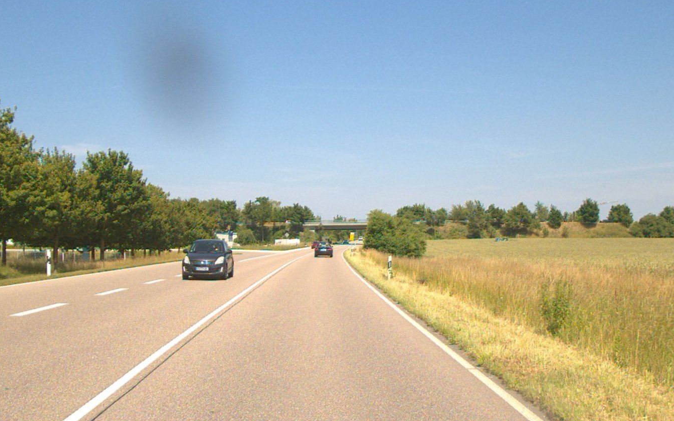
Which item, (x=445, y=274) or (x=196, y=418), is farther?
(x=445, y=274)

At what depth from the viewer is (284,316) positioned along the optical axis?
638 inches

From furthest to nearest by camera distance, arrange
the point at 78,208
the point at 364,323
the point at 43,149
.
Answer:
the point at 78,208 > the point at 43,149 > the point at 364,323

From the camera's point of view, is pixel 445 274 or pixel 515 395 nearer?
pixel 515 395

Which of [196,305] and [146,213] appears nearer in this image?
[196,305]

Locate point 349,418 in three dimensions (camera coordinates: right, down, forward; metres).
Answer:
(0.10, 1.71, 6.94)

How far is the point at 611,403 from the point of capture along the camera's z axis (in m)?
7.41

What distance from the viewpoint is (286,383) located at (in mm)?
8653

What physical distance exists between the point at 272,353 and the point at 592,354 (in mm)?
4588

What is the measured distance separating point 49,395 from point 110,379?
1.02m

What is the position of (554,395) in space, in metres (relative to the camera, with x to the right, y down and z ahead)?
(2.08, 1.68, 7.73)

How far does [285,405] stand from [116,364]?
10.4 feet

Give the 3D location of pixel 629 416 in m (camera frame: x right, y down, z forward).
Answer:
(2.45, 1.65, 6.78)

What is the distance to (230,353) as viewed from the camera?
10846 millimetres

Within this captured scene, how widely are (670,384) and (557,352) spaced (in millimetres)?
2071

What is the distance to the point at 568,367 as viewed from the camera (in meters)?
9.24

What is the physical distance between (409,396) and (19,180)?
33173 millimetres

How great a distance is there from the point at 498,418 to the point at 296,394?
6.81 feet

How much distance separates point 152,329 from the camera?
44.5 ft

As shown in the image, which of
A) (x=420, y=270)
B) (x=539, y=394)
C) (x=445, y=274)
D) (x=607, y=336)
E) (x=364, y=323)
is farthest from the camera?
(x=420, y=270)

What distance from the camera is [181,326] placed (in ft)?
46.4

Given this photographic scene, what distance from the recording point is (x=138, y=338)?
40.8ft

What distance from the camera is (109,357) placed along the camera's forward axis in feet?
33.8
